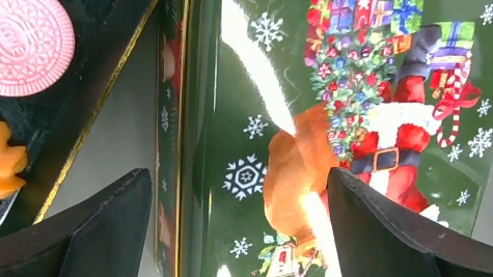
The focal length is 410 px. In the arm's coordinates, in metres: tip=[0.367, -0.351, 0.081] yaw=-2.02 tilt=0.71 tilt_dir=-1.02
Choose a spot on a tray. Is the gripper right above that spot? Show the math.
Tray: at (121, 53)
Going straight down, the gripper lands at: (237, 177)
Offset right in the image ~ -0.032 m
Offset up in the image ~ 0.043 m
Image right, in the arm's axes = (cos(yaw), sin(yaw)) = (cos(-2.02), sin(-2.02)) = (-0.434, -0.901)
Image up, in the arm's axes = (-sin(yaw), cos(yaw)) = (0.901, -0.434)
Move = offset right * image right + offset up * image up = -0.032 * (-0.434, -0.901) + 0.043 * (0.901, -0.434) = (0.053, 0.010) m
Target = tip + move = (0.367, -0.351) + (0.053, 0.010) = (0.420, -0.341) m
Length of the move = sqrt(0.053**2 + 0.010**2) = 0.054 m
Lined up (within 0.02 m)? 0.054 >= 0.02, so no
